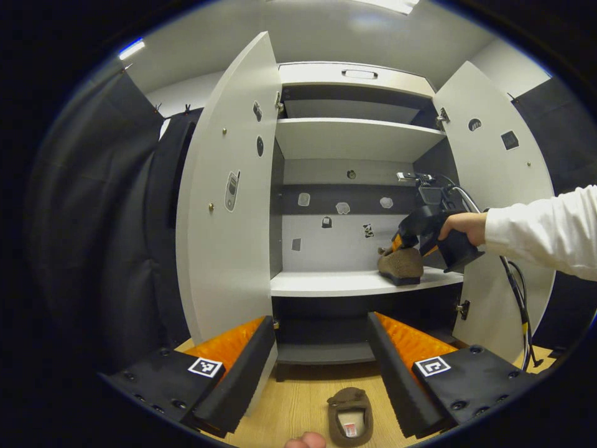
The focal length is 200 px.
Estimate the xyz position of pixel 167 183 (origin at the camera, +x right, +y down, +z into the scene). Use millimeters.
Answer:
(-738, -253, 919)

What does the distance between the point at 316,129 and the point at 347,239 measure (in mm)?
404

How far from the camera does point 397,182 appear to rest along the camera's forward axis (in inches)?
25.30

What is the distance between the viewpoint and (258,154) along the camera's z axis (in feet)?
1.15

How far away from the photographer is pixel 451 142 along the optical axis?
39.6 cm

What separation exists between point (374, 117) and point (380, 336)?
2.612 ft

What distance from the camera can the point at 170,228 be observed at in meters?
0.90

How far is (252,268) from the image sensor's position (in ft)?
1.03

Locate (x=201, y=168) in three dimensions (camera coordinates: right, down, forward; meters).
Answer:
(-0.096, -0.061, 0.172)

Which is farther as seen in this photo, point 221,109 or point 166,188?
point 166,188

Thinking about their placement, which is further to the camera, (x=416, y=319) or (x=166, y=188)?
(x=166, y=188)

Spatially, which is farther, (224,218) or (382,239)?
(382,239)

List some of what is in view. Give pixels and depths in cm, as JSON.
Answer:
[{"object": "cabinet", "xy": [352, 140], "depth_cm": 54.8}]

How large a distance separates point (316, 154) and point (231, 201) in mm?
488

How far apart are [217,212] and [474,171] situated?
546 millimetres

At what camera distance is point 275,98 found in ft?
1.42

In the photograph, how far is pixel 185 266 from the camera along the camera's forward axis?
0.493ft

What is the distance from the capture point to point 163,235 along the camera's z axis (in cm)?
88.0
